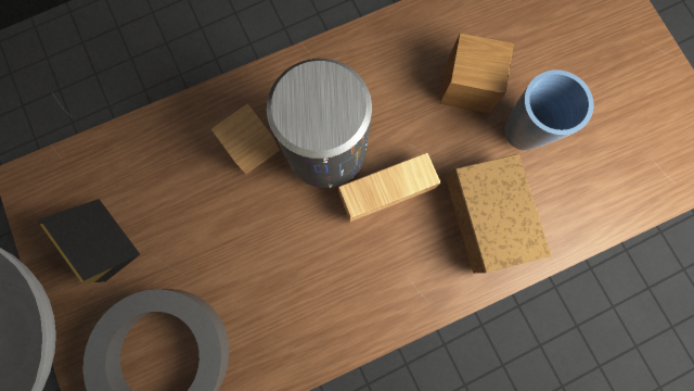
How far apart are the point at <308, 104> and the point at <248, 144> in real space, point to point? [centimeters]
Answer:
About 9.2 centimeters.
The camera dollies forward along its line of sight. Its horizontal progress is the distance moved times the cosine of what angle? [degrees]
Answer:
About 79°.
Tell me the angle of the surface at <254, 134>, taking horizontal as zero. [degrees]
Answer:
About 0°.
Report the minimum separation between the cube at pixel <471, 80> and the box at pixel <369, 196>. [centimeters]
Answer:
About 5.8 centimeters.
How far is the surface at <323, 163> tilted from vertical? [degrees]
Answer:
About 0°.
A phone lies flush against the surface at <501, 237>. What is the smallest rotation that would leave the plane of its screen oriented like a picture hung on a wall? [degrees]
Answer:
About 90°.
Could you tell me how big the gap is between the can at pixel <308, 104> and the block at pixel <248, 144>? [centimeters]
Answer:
About 0.6 centimeters.
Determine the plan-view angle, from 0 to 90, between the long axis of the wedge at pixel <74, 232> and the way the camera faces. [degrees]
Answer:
About 39°.
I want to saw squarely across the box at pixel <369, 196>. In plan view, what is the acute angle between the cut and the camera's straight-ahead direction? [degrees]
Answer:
About 22°.
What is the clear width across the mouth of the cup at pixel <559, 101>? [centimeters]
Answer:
About 4.6 centimeters.
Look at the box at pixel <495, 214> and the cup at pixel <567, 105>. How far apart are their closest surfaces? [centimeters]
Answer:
About 1.5 centimeters.
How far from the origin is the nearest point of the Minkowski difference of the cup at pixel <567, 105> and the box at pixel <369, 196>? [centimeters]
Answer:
About 7.7 centimeters.
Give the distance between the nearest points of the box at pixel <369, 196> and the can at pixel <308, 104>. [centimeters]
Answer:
About 0.5 centimeters.
